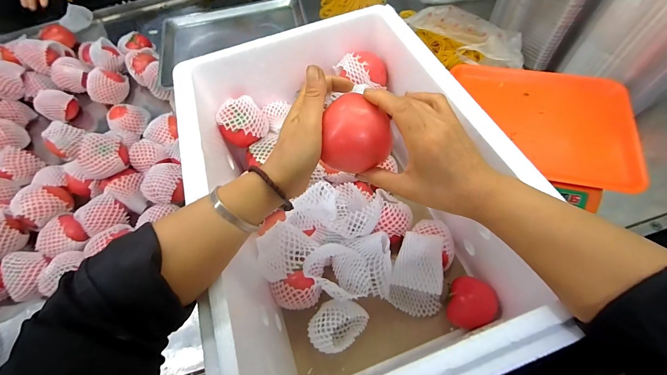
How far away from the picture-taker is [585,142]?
0.501 meters

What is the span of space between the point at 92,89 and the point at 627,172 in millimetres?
1112

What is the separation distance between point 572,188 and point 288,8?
2.383ft

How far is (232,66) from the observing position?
479 millimetres

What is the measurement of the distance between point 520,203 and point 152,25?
1151mm

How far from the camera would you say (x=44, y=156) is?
2.574 feet

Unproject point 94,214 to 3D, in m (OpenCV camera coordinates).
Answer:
(-0.454, 0.052, 0.576)

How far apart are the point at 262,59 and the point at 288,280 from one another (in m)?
0.350

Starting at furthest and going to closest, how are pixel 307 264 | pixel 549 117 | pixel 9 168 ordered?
1. pixel 9 168
2. pixel 549 117
3. pixel 307 264

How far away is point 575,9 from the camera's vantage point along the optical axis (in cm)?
57.7

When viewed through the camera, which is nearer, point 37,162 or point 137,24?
point 37,162

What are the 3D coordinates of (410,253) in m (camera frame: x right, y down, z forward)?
(0.111, 0.095, 0.435)

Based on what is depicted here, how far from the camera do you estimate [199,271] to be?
257mm

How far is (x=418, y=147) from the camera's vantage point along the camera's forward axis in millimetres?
246

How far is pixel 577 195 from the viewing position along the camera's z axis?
1.649 ft

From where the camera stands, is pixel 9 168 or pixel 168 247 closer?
pixel 168 247

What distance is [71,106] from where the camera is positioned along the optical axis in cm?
75.8

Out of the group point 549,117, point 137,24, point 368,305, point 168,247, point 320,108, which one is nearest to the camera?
point 168,247

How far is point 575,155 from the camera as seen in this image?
1.624 feet

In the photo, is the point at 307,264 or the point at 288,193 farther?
the point at 307,264

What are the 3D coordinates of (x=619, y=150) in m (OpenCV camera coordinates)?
(0.452, -0.058, 0.479)

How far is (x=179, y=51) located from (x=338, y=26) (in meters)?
0.449

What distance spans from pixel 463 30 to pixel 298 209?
55.3 centimetres
